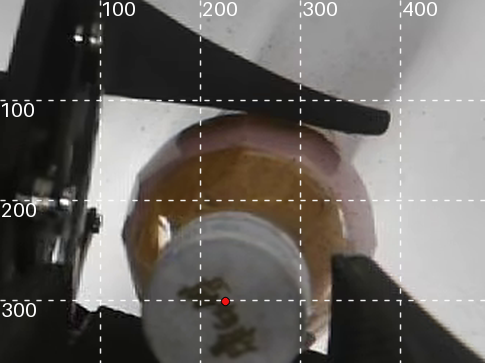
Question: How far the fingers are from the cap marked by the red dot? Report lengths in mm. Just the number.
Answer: 5

